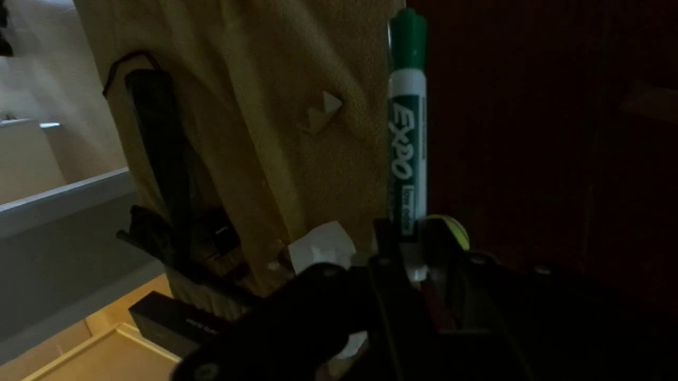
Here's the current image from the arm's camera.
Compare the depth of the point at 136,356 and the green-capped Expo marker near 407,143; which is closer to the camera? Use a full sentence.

Between the point at 136,356 and the green-capped Expo marker near 407,143, the lens is nearest to the green-capped Expo marker near 407,143.

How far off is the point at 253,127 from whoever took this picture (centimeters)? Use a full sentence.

The camera sees the point at 253,127 at a depth of 50.3cm.

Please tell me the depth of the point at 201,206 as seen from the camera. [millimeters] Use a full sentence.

In camera coordinates, the point at 201,206 has a depth of 655mm.

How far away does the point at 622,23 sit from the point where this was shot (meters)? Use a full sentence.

From where the picture was taken, the point at 622,23 is about 0.294m away.

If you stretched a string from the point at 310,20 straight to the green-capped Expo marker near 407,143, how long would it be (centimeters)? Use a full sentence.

The actual distance between the point at 310,20 and the green-capped Expo marker near 407,143 is close to 31.5cm.

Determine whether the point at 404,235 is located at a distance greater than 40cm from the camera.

no

